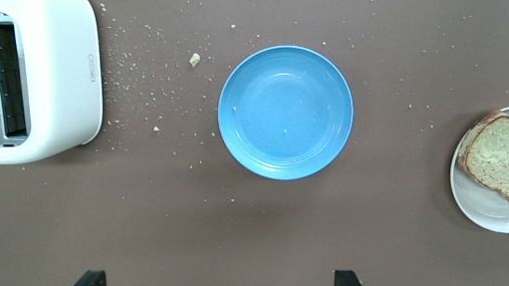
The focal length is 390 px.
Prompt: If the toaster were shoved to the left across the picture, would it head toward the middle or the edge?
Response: The edge

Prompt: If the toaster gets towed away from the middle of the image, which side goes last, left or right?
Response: Right

